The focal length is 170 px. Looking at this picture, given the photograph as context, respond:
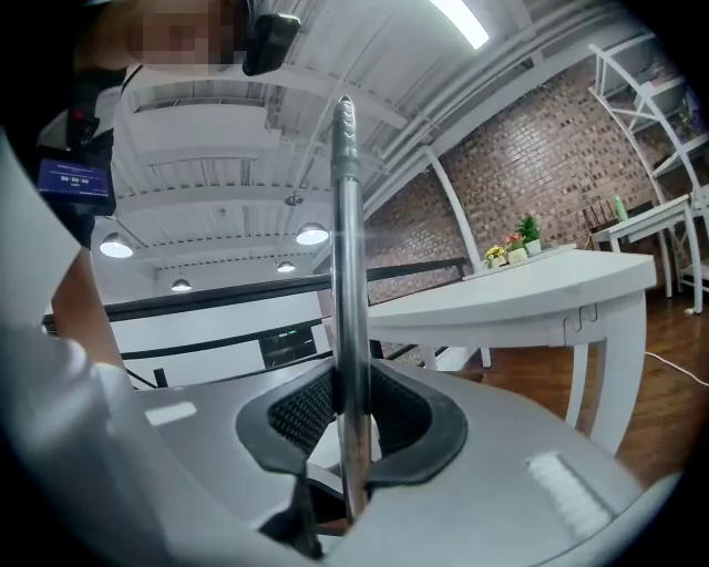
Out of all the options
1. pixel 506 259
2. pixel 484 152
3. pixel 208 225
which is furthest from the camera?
pixel 208 225

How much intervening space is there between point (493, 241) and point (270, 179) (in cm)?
314.6

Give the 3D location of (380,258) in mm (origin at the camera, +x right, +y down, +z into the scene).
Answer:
(467, -381, 3087)

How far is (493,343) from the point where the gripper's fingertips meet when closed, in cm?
20.3

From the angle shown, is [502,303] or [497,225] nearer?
[502,303]

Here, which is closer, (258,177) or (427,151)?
(427,151)

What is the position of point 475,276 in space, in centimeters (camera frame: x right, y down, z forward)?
(88.7, -2.0, 108.5)

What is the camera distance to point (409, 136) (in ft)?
5.563

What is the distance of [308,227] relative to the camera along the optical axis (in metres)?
2.246

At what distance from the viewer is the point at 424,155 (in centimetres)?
188.7

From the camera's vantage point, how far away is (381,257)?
305.3 centimetres

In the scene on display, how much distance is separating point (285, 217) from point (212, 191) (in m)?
1.690

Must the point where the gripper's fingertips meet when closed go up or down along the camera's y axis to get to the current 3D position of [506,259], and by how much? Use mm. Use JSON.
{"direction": "up", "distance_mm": 209}

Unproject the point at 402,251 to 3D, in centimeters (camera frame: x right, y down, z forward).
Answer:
(76.1, -43.7, 263.0)

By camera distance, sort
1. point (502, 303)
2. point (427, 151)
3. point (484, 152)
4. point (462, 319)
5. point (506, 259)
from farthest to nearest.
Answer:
point (427, 151) → point (484, 152) → point (506, 259) → point (462, 319) → point (502, 303)

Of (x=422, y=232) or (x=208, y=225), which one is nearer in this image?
(x=422, y=232)

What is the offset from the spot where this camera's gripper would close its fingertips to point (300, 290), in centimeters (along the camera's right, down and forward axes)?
(-26.0, 0.4, 69.2)

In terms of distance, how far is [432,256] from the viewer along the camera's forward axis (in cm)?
218.3

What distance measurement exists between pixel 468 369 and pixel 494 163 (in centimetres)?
205.9

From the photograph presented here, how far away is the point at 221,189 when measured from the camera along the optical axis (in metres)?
1.956

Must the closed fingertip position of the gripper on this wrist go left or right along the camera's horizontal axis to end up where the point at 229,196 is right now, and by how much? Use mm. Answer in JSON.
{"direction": "left", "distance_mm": 1870}

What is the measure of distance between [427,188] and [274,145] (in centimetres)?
196.4

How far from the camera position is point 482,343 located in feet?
0.622

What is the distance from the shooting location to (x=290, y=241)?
4632 mm

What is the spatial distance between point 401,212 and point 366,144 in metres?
1.144

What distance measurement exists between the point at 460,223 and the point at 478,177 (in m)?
0.583

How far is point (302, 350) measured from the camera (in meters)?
5.472
